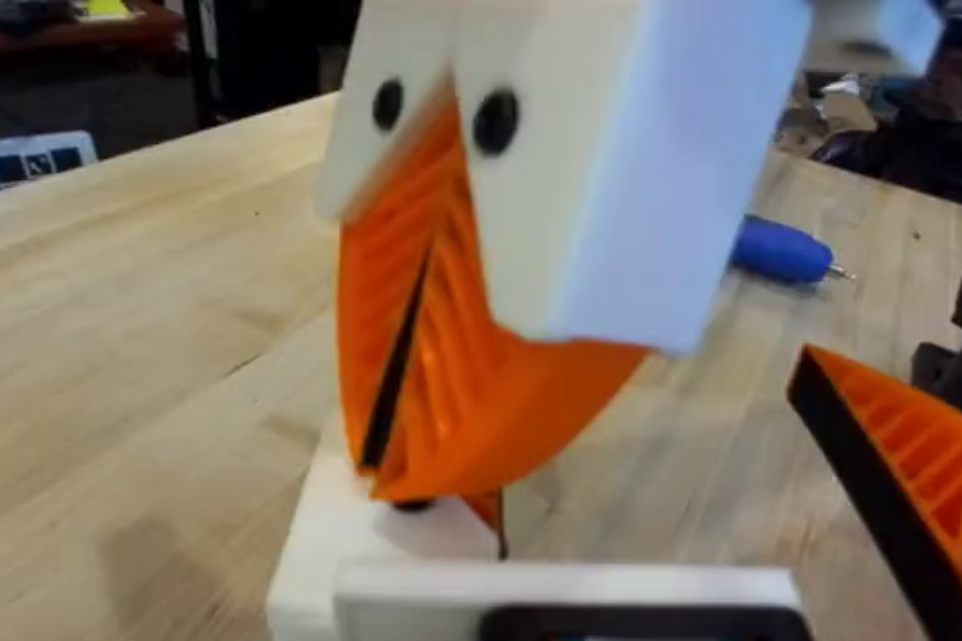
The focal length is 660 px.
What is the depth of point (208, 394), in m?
0.39
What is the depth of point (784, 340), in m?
0.52
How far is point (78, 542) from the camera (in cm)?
30.3
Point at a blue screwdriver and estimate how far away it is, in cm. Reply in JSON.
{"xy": [780, 253], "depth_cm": 56.7}
